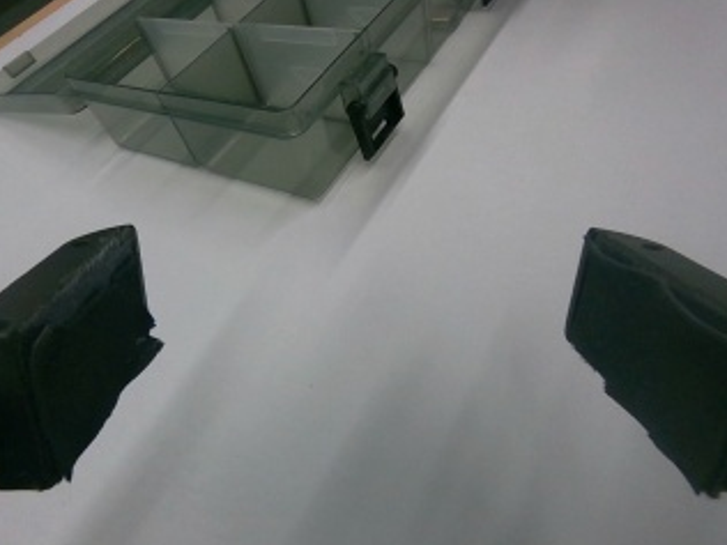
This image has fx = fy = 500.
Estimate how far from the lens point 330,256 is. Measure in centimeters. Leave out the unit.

17.2

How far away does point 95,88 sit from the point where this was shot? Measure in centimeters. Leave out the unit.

20.0

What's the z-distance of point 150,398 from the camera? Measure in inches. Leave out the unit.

5.9

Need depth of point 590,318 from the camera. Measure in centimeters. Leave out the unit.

9.0

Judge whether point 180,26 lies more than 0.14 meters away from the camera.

yes

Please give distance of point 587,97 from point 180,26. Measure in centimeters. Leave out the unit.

17.6

